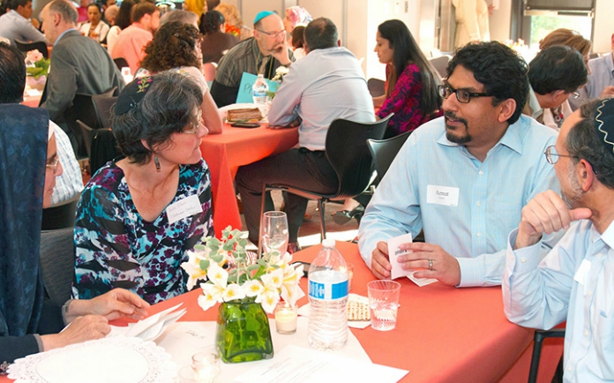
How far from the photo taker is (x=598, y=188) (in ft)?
5.22

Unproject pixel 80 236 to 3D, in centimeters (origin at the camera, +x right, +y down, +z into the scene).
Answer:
(-70, 14, 210)

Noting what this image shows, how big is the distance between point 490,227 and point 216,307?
1010 mm

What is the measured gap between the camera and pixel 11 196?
153 cm

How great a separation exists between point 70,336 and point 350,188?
2.75m

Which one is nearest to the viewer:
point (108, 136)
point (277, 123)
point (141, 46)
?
point (108, 136)

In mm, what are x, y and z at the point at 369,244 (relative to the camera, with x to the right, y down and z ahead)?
(199, 170, 2137)

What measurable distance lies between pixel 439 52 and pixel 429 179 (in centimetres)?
820

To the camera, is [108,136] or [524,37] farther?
[524,37]

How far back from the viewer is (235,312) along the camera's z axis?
1.43 m

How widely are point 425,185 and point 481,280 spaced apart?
1.64 feet

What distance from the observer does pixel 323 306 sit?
154 centimetres

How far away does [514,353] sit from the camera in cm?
175

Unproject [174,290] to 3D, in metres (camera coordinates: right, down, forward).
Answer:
(-0.47, 0.35, 2.36)

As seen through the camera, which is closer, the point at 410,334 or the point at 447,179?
the point at 410,334

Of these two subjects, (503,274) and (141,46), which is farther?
(141,46)

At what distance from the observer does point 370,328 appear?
1.64 metres

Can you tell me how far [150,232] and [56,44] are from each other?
12.7 ft

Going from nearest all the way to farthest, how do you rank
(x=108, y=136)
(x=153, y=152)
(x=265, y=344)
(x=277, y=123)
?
(x=265, y=344)
(x=153, y=152)
(x=108, y=136)
(x=277, y=123)

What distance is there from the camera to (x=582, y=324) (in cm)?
165

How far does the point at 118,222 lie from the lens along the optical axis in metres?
2.16

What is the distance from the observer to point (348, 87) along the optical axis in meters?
4.37

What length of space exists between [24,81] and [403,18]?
749 centimetres
